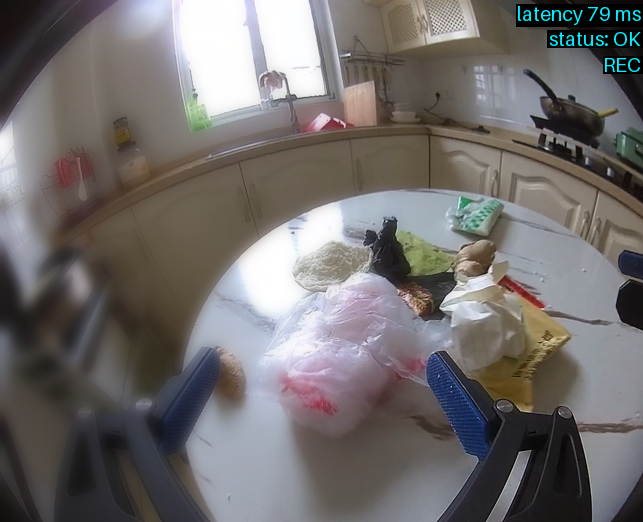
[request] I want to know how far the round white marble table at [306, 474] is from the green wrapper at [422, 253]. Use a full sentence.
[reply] From the round white marble table at [306, 474] to the green wrapper at [422, 253] it is 8.7 inches.
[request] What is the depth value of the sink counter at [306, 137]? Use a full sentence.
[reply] In camera coordinates, the sink counter at [306, 137] has a depth of 30.0 inches.
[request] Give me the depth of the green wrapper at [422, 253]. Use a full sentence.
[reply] From the viewpoint of this photo, the green wrapper at [422, 253] is 9.8 inches away.
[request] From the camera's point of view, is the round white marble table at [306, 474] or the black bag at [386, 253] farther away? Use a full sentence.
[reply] When the black bag at [386, 253] and the round white marble table at [306, 474] are compared by camera distance, the farther is the black bag.
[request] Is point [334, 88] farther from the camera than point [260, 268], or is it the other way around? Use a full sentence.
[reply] Between point [334, 88] and point [260, 268], the one lying at greater depth is point [334, 88].
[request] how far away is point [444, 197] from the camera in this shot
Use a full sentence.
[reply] The range from the camera to point [444, 197] is 15.4 inches.
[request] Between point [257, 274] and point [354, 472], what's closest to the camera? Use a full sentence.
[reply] In the comparison between point [257, 274] and point [354, 472], the closer to the camera is point [354, 472].
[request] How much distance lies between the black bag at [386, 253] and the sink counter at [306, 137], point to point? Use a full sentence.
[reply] As the crow flies, the black bag at [386, 253] to the sink counter at [306, 137] is 28.2 inches.
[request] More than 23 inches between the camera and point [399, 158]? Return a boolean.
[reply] True
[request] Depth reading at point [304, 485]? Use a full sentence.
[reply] In camera coordinates, point [304, 485] has a depth of 4.0 inches.
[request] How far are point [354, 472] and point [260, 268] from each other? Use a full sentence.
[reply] Point [354, 472] and point [260, 268] are 8.9 inches apart.
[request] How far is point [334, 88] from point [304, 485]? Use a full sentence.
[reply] distance from point [334, 88] to point [304, 485] is roughly 64.9 inches
